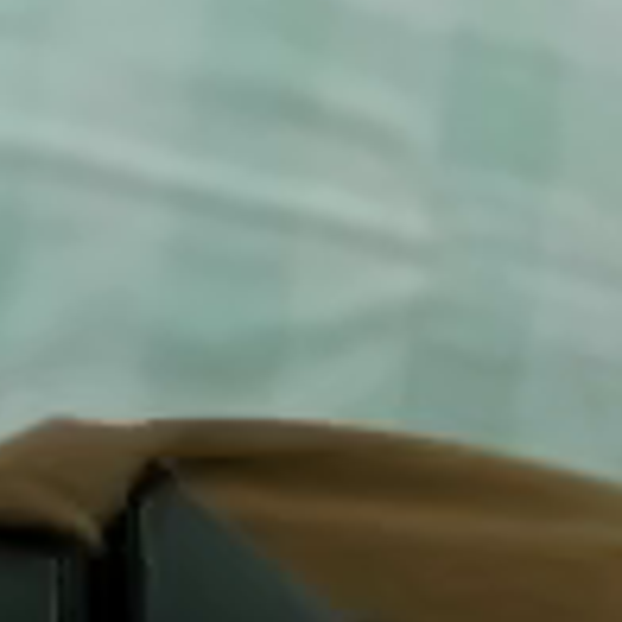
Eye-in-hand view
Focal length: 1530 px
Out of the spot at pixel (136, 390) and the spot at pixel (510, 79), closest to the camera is the spot at pixel (136, 390).
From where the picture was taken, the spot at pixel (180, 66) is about 43.1 centimetres away.
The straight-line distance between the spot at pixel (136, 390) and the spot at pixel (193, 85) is 8.9 centimetres.
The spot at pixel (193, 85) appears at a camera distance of 43.2 centimetres.
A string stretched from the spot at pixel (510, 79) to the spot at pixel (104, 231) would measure 14.2 centimetres.
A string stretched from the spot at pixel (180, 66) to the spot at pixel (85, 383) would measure 9.5 centimetres.
